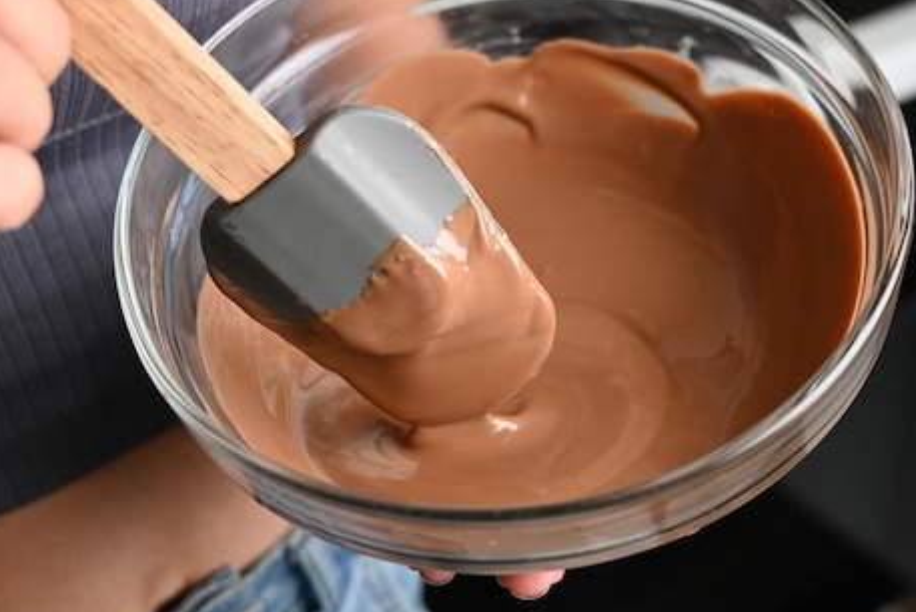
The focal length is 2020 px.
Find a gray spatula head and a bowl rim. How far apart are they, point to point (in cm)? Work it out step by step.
Gray spatula head: pixel (333, 211), depth ≈ 51.8 cm
Bowl rim: pixel (590, 502), depth ≈ 49.0 cm
Difference across the image ≈ 9.7 cm
Depth difference = 51.8 − 49.0 = 2.8 cm
Straight-line distance = √(difference across the image² + depth difference²) = √(9.7² + 2.8²) = 10.1 cm
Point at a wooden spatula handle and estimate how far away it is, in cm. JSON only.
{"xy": [167, 79], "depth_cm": 49.0}
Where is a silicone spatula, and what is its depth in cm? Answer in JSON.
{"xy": [255, 161], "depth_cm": 50.8}
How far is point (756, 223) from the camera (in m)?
0.61
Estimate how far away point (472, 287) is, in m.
0.55
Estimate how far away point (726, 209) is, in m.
0.62
